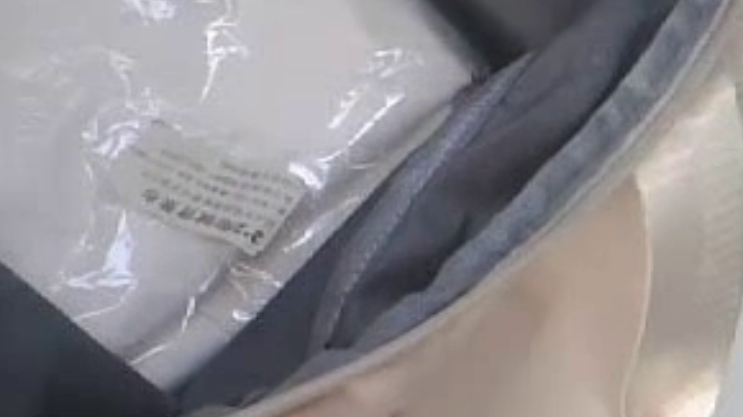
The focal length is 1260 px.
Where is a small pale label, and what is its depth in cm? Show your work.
Position in the image: (206, 193)
Opposite edges: (118, 157), (286, 220)
Apparent size = √((286 − 118)² + (220 − 157)²) = 179 px
Actual size ≈ 4.8 cm
Depth = focal length × actual size ÷ apparent size = 1260 × 4.8 ÷ 179 = 33.8 cm
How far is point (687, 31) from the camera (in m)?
0.32
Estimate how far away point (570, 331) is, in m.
0.36
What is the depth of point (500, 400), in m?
0.35
